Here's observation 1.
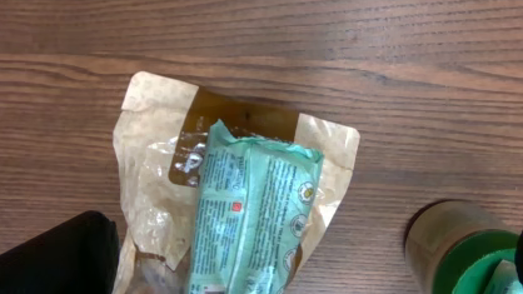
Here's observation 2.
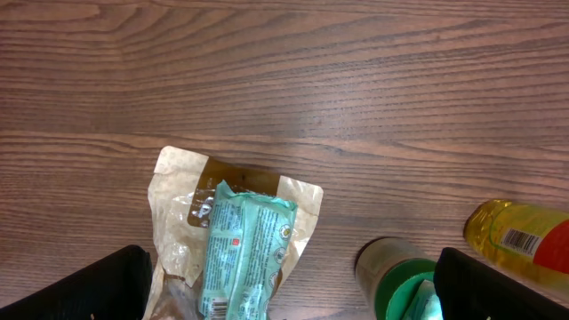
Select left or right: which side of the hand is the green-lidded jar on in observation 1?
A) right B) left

A

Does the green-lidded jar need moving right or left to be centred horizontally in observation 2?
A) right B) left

B

